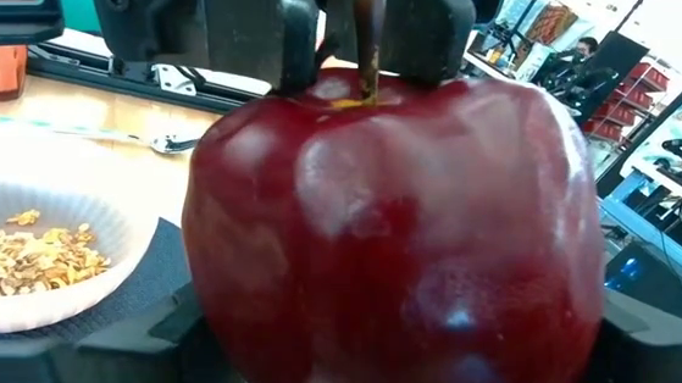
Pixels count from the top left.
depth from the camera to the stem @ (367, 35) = 0.070 metres
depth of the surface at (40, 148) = 0.320 metres
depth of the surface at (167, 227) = 0.377 metres
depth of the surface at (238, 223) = 0.062 metres
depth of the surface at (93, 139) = 0.436 metres
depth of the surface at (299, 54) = 0.078 metres
